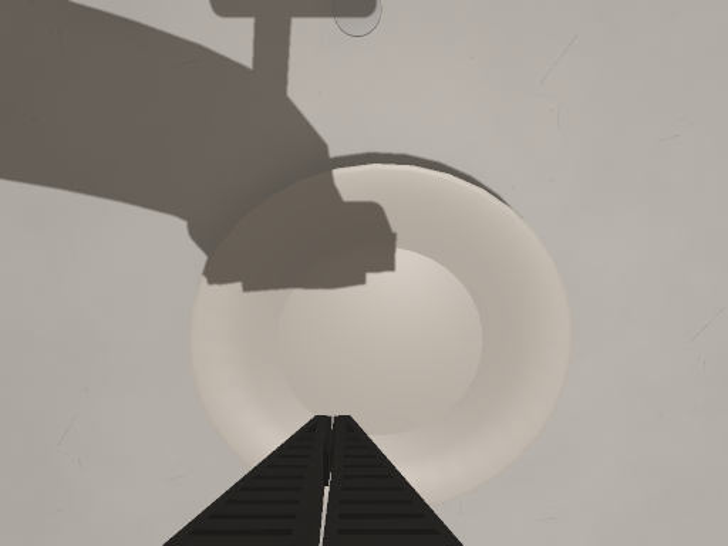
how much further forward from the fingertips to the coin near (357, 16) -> About 11.0 centimeters, forward only.
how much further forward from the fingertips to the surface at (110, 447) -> About 11.7 centimeters, forward only.
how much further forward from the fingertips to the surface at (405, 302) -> About 11.1 centimeters, forward only.
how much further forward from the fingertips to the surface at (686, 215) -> About 11.5 centimeters, forward only.
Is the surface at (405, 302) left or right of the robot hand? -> Right, that's it.
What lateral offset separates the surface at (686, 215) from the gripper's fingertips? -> Approximately 19.0 centimeters to the right.
